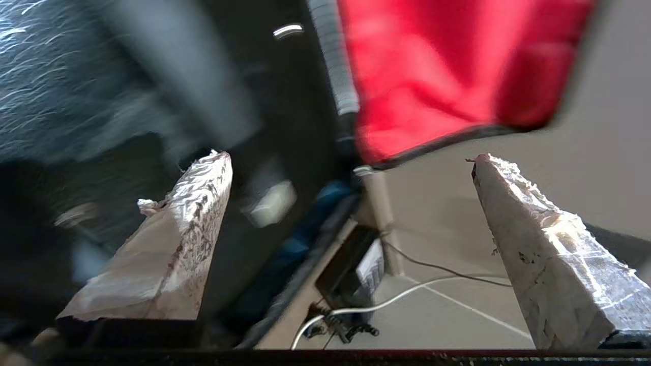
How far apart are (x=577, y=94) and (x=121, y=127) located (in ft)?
1.072

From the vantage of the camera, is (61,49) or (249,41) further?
(249,41)

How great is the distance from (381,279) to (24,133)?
2.472ft

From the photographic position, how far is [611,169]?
302 mm

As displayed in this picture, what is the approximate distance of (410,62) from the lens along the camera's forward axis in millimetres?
262

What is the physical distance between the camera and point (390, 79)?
10.58 inches

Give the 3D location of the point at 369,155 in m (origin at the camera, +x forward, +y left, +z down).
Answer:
(0.310, -0.039, -0.029)

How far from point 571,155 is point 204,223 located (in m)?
0.351

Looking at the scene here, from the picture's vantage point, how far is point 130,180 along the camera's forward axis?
0.151m

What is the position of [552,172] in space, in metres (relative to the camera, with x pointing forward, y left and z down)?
(0.341, -0.234, -0.015)

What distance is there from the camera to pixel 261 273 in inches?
9.90

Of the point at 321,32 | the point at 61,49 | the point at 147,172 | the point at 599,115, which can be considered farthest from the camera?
the point at 599,115

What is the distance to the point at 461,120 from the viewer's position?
310 mm

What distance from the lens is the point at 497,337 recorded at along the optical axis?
66.3cm

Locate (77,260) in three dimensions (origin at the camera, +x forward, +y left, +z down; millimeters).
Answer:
(139, 107, 32)

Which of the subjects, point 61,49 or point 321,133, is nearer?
point 61,49

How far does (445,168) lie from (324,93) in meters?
0.242

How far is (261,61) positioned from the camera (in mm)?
192

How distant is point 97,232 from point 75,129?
1.80 inches

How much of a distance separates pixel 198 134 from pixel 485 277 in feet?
1.846

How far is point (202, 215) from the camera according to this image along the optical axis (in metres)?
0.091

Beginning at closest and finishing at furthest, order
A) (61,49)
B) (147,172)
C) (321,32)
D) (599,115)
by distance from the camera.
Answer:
(61,49) < (147,172) < (321,32) < (599,115)
